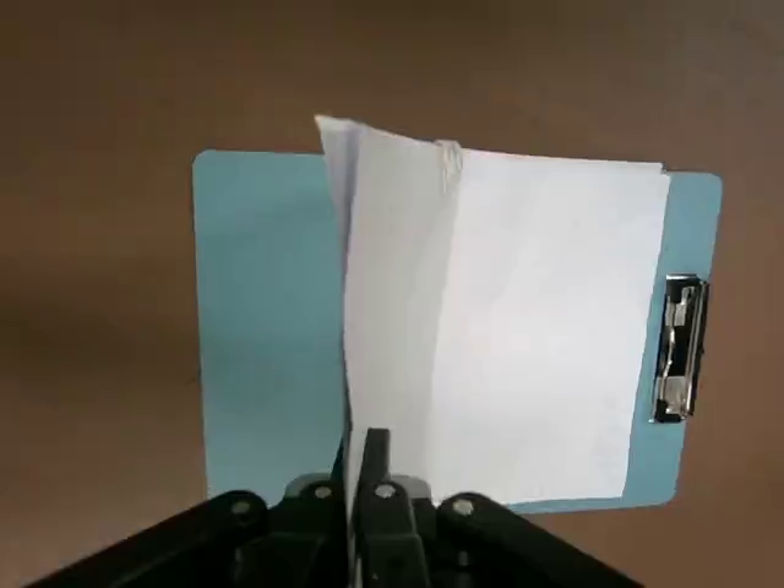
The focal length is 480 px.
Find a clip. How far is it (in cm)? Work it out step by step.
Location: (680, 350)
Edge pixels: (671, 423), (689, 273)
Apparent size = √((689 - 671)² + (423 - 273)²) = 151 px
True size ≈ 9.9 cm
Depth = focal length × true size / apparent size = 480 × 9.9 / 151 = 31.5 cm
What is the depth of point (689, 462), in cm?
32.3
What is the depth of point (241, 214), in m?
0.254
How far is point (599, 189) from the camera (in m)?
0.278
